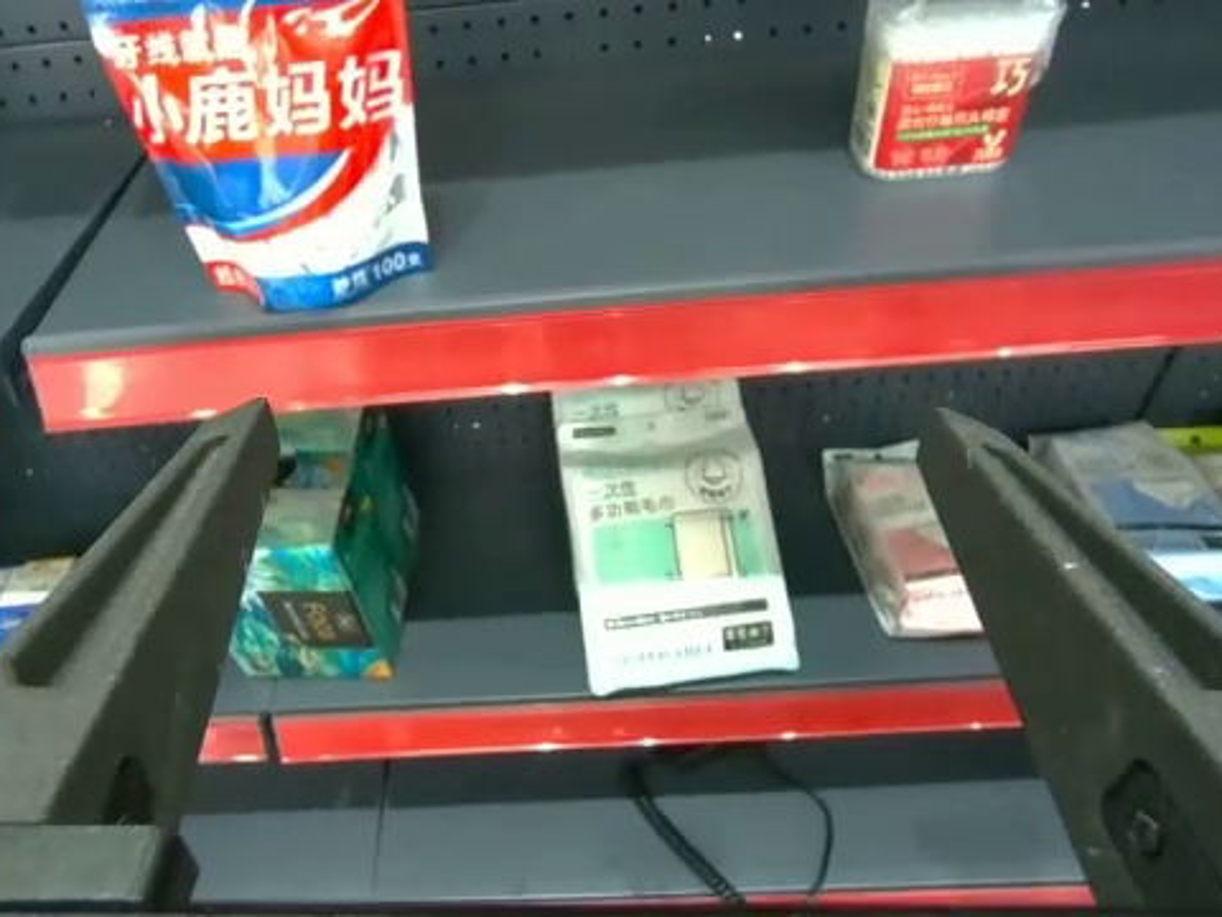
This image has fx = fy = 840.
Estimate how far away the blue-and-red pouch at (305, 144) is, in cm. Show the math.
Real size ≈ 12.5 cm
Opposite edges: (154, 160), (415, 133)
Size in pixels = √((415 - 154)² + (160 - 133)²) = 262 px
Depth = focal length · real size / size in pixels = 840 · 12.5 / 262 = 40.1 cm
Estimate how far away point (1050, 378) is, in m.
0.839
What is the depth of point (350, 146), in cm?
37.2
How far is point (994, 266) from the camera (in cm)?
37.5
